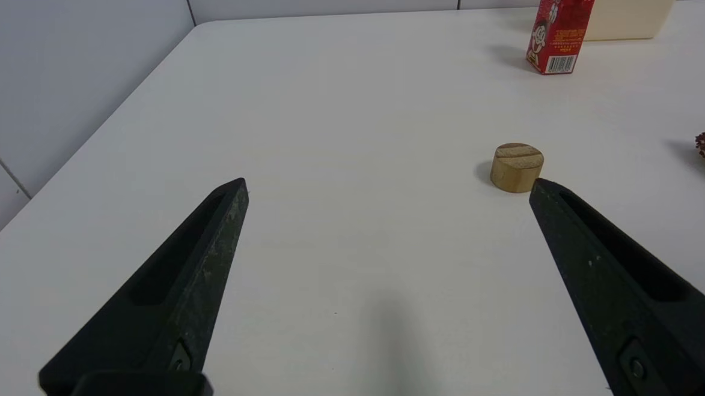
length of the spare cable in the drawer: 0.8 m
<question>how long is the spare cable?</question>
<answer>The spare cable is 0.8 m long.</answer>
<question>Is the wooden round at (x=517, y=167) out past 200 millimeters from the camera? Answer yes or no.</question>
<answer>Yes</answer>
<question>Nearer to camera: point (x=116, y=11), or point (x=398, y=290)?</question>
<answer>Point (x=398, y=290)</answer>
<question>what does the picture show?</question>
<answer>A white tabletop seen between two dark gripper fingers, with a small wooden piece, a red box and a cream-colored object towards the right, plus a bit of something dark red at the right edge.</answer>
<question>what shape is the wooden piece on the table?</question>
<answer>It's a short cylinder.</answer>
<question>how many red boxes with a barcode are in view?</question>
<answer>Just one</answer>
